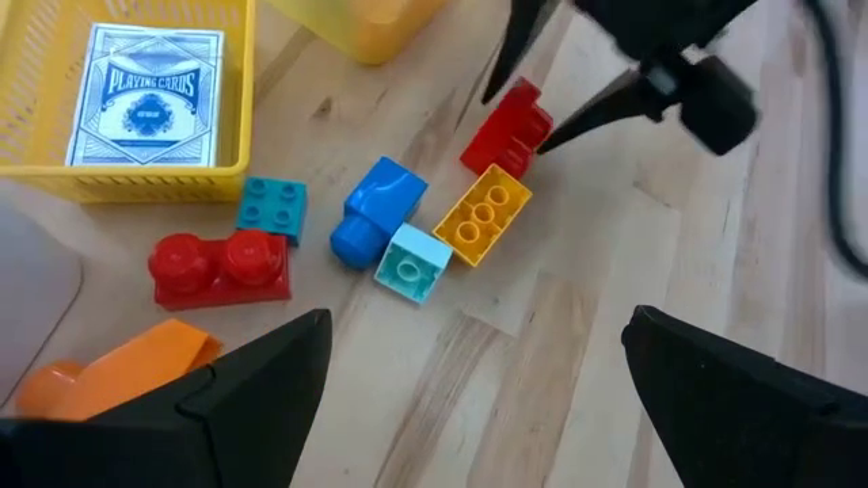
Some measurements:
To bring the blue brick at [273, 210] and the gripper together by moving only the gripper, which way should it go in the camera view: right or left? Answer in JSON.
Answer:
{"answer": "left"}
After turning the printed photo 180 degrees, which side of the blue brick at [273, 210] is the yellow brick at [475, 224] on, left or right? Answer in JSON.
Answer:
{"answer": "left"}
